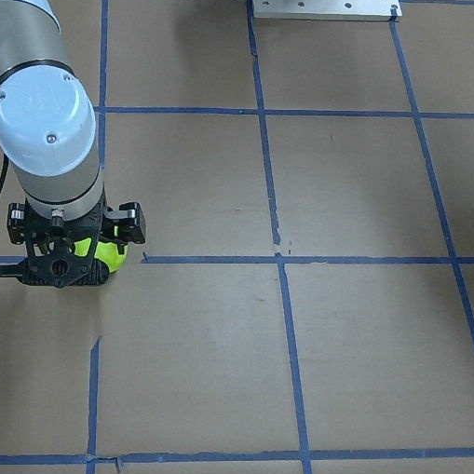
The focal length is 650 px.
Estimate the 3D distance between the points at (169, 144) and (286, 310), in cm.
28.5
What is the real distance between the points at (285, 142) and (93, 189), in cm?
44.5
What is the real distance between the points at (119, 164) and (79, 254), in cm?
32.2
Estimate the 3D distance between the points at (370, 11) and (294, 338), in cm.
57.9
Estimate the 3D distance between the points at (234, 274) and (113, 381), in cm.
20.8
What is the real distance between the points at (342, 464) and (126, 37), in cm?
67.2
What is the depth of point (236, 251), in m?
0.868
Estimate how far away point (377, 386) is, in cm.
79.3
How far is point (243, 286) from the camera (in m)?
0.845
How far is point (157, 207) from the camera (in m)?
0.896
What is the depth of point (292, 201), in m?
0.909
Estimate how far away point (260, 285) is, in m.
0.845
